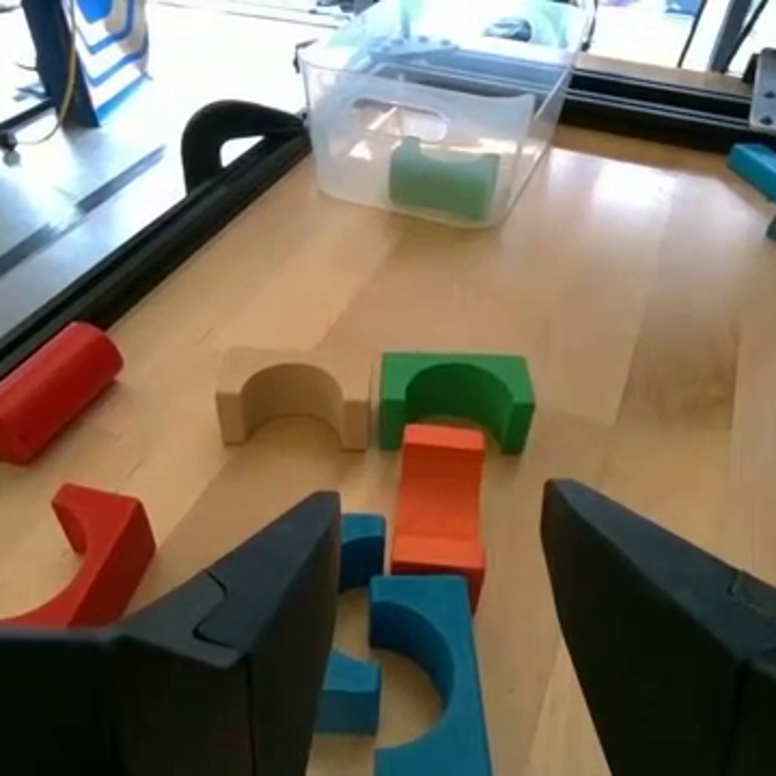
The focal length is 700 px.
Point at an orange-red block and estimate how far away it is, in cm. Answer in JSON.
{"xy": [438, 507], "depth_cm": 25.0}
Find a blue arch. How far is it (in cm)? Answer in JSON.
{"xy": [425, 660], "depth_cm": 21.8}
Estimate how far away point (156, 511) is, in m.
0.269
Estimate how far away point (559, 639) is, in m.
0.234
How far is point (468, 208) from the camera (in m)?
0.410
